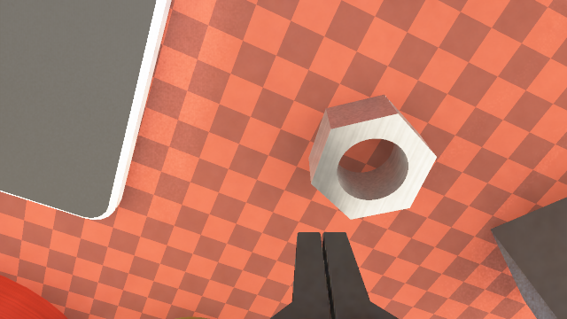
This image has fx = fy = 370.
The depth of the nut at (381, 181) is 0.120 metres.
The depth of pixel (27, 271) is 0.153 metres.
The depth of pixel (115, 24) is 0.098 metres.
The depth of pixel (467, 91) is 0.114 metres.
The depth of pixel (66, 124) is 0.112 metres.
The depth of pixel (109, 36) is 0.100 metres.
